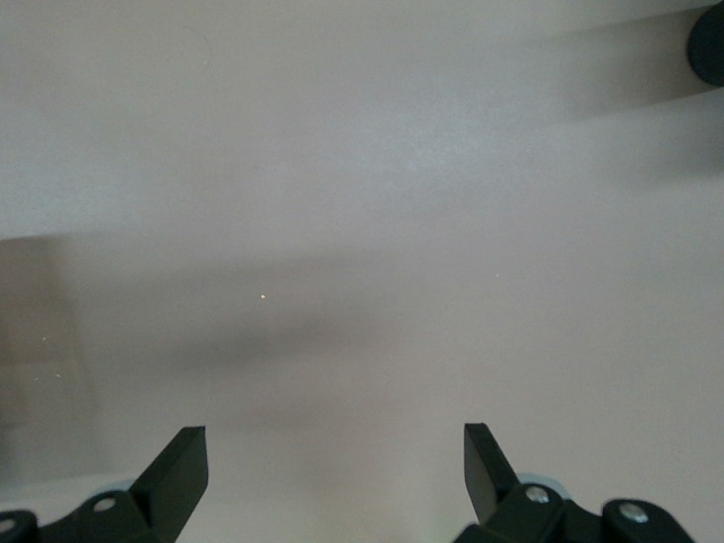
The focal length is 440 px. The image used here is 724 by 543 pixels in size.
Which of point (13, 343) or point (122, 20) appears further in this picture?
point (13, 343)

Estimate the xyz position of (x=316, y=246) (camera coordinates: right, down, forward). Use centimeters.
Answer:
(-6.4, -3.6, 57.5)

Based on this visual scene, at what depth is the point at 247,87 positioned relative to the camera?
0.54 metres

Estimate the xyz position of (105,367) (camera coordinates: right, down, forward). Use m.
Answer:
(-0.365, 0.132, 0.611)

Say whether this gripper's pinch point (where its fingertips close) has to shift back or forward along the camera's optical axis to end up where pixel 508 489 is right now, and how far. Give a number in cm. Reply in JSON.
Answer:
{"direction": "back", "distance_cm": 4.8}

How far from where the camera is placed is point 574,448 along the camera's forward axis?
62.1 centimetres

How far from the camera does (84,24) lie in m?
0.53

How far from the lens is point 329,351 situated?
60.1 centimetres

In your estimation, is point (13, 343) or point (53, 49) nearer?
point (53, 49)

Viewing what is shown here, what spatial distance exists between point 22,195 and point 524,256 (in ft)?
2.18

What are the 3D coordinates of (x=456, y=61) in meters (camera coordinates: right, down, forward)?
(0.112, -0.258, 0.531)

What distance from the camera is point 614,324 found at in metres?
0.59

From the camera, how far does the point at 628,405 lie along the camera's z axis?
1.994 feet

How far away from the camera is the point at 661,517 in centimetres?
9.4

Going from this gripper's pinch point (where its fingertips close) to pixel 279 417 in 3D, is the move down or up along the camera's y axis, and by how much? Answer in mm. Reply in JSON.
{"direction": "down", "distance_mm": 146}

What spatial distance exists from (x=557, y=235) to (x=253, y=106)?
1.379 ft

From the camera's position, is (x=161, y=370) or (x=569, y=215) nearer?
(x=569, y=215)

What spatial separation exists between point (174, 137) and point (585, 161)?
1.709 ft

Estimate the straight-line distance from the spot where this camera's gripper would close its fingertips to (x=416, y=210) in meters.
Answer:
0.43

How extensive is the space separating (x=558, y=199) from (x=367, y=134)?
25.8 centimetres

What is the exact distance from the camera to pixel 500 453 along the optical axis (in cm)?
15.0

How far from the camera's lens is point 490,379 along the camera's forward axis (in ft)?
1.98

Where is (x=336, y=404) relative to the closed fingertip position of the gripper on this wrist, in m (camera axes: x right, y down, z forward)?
(-0.029, 0.125, 0.451)

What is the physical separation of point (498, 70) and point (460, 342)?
1.144ft

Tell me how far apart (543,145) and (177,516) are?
553mm
